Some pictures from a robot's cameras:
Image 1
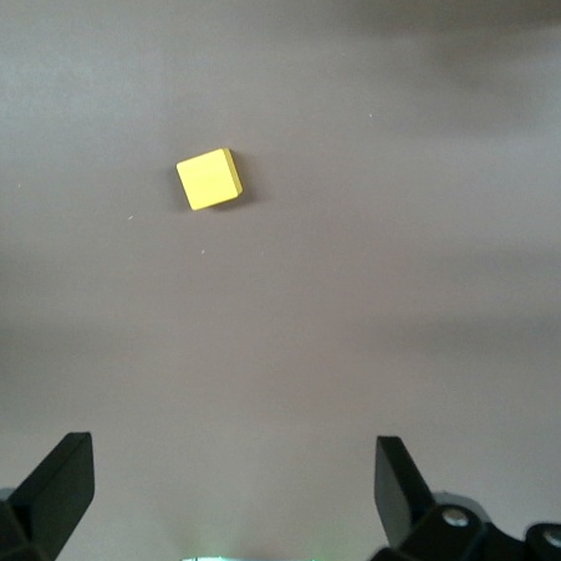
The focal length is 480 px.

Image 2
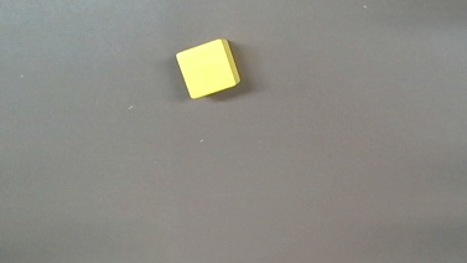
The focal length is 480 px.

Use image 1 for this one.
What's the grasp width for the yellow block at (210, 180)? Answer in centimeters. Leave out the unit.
5.6

